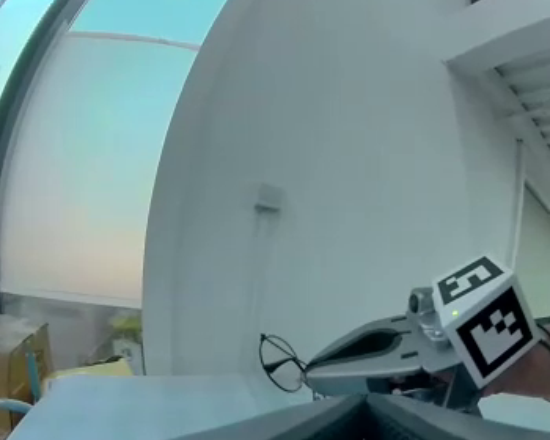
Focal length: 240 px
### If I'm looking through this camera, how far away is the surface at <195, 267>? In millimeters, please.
807 mm.

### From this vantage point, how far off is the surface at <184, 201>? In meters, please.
0.813 m.

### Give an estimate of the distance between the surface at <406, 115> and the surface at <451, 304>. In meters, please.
1.225 m.

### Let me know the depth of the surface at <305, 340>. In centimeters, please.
86.1 cm.

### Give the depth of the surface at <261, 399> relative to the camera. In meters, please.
0.435 m.

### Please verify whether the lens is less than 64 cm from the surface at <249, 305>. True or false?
False.

